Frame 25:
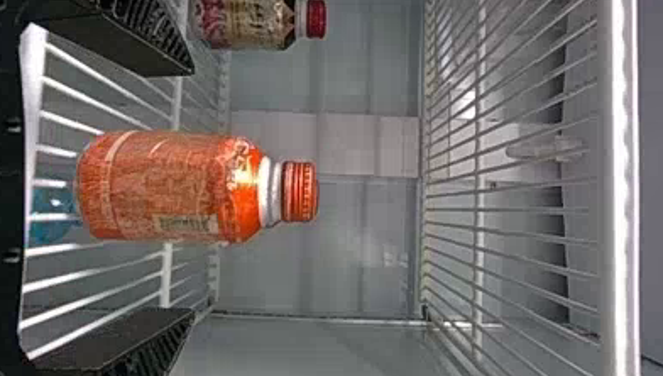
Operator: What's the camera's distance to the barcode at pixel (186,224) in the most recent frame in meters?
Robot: The camera is separated from the barcode at pixel (186,224) in the most recent frame by 0.201 m.
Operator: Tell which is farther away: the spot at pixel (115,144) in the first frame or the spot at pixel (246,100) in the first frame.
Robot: Between the spot at pixel (115,144) in the first frame and the spot at pixel (246,100) in the first frame, the object deeper in the scene is the spot at pixel (246,100) in the first frame.
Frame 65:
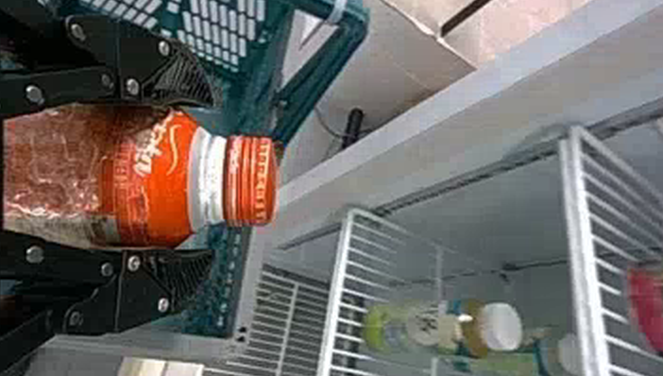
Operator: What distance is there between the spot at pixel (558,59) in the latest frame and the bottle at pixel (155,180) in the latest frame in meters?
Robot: The direct distance between the spot at pixel (558,59) in the latest frame and the bottle at pixel (155,180) in the latest frame works out to 0.267 m.
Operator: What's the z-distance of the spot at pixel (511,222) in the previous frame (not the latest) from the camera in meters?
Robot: From the lens, the spot at pixel (511,222) in the previous frame (not the latest) is about 0.511 m away.
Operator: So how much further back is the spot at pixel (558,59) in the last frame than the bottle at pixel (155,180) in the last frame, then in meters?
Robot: Measured from the camera, the spot at pixel (558,59) in the last frame sits behind the bottle at pixel (155,180) in the last frame by 0.127 m.
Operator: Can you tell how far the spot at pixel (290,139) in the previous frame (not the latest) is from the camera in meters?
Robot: The camera depth at the spot at pixel (290,139) in the previous frame (not the latest) is 0.504 m.
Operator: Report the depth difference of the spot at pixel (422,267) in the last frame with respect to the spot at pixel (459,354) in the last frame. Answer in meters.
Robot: Along the depth axis, the spot at pixel (422,267) in the last frame lies beyond the spot at pixel (459,354) in the last frame by 0.306 m.
